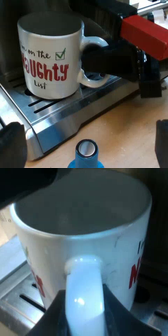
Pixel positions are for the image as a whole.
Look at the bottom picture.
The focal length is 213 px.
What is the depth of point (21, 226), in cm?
11.6
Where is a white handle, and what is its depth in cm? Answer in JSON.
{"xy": [83, 287], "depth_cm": 9.5}
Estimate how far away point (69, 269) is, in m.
0.11
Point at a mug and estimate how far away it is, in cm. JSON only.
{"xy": [81, 238], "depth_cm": 10.1}
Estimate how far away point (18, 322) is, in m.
0.18
